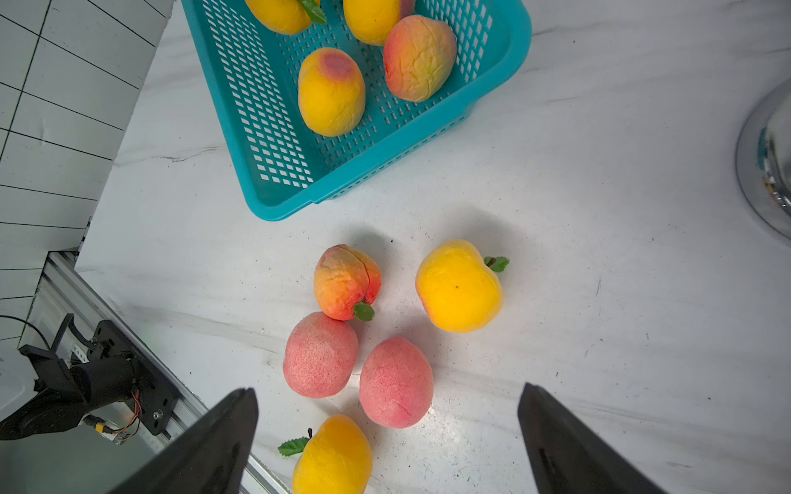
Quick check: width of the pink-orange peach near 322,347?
Just about 0.068 meters.
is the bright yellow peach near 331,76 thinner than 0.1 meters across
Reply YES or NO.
YES
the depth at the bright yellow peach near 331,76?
Around 0.276 meters.
